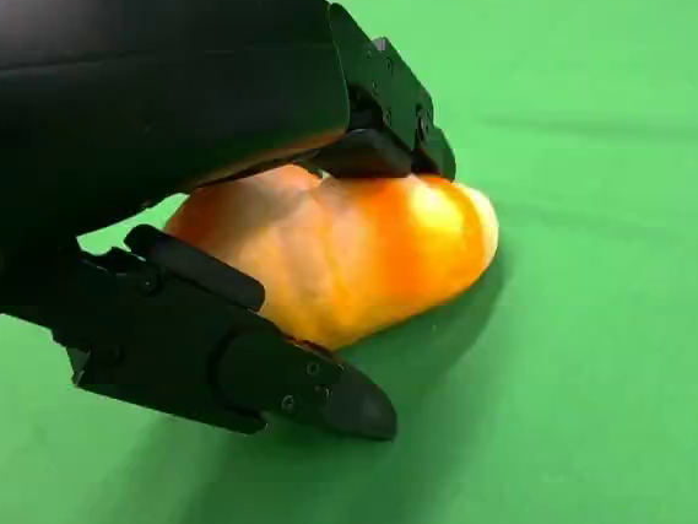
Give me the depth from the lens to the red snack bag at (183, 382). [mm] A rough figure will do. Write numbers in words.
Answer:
Can't see any red snack bag
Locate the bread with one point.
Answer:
(352, 255)
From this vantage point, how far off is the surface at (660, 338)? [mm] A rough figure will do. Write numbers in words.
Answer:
One hundred twenty-one millimetres
